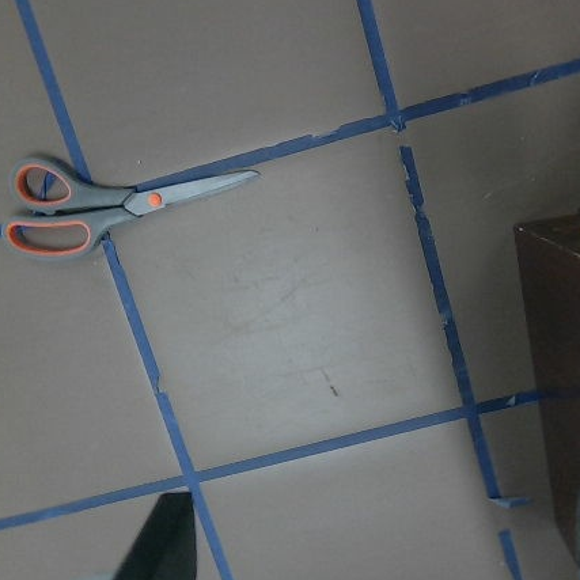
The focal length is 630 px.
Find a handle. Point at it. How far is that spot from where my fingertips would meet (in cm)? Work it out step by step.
Where the fingertips would meet: pixel (382, 506), depth: about 16.0 cm
Handle: pixel (93, 223), depth: about 44.8 cm
Ahead = object depth - fingertip depth = 44.8 - 16.0 = 28.8 cm
Right of the fingertips: about -18.5 cm
Down from the fingertips: about -9.7 cm
Straight-line distance = sqrt(ahead^2 + right^2 + down^2) = sqrt(28.8^2 + (-18.5)^2 + (-9.7)^2) = 35.6 cm
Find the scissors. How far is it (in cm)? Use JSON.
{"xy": [45, 184], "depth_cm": 44.8}
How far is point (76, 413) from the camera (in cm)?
48.7
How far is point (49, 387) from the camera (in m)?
0.483
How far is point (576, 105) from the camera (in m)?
0.428
